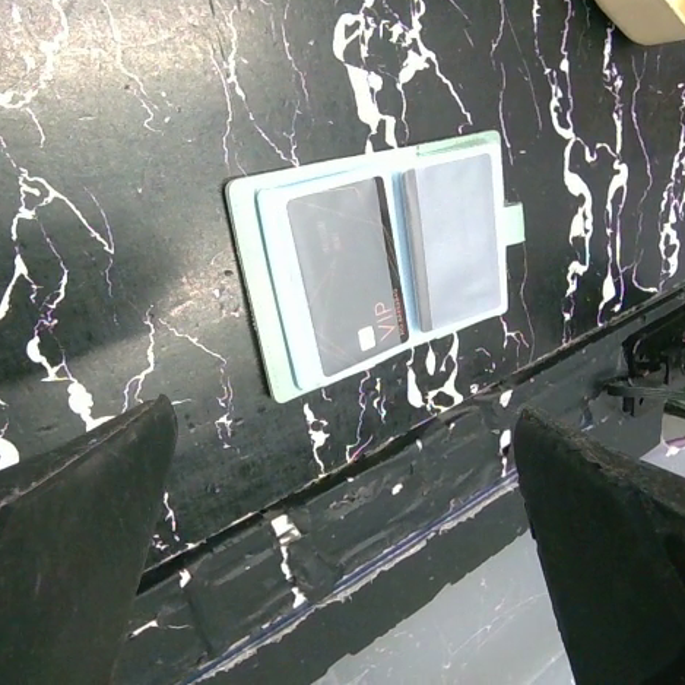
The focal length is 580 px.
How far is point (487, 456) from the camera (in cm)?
37.7
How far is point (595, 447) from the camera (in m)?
0.107
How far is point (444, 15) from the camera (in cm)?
27.8
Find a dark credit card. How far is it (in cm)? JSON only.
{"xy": [345, 246], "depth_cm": 26.7}
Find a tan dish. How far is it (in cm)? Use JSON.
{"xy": [656, 13], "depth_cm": 31.1}
